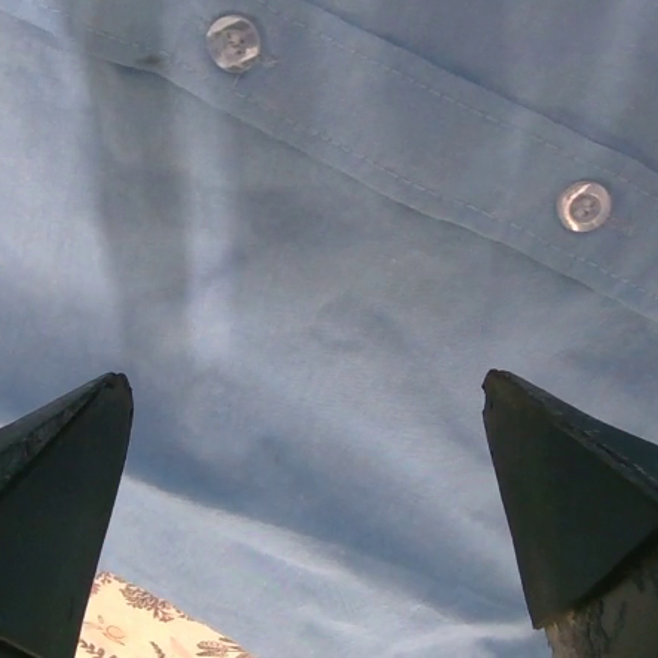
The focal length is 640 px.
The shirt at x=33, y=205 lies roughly 8.4 centimeters from the fingertips.
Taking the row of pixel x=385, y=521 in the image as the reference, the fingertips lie above it.
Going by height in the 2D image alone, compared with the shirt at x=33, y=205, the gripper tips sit lower.
